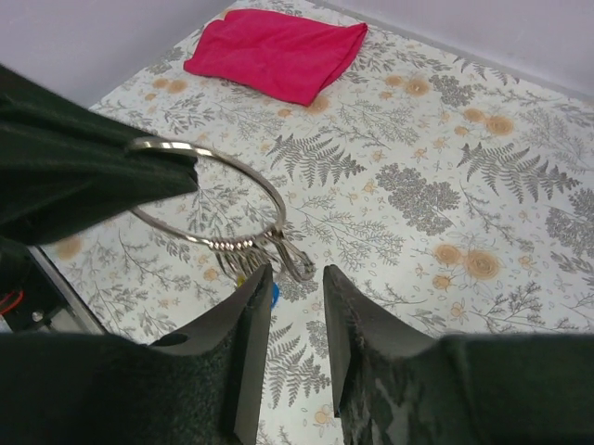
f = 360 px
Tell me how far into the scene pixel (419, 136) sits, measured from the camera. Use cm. 55.6 cm or so.
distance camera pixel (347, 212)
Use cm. Approximately 50.6 cm.
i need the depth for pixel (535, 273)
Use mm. Roughly 430 mm.
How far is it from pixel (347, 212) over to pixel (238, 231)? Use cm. About 15.6 cm.
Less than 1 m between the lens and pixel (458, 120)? yes
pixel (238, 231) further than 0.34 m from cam yes
